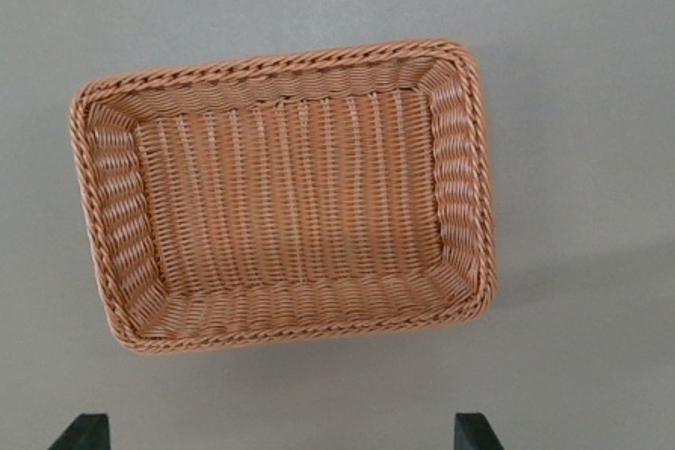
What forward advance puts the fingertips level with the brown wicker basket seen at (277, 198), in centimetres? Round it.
~39 cm.
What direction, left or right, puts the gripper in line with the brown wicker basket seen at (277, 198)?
Left.
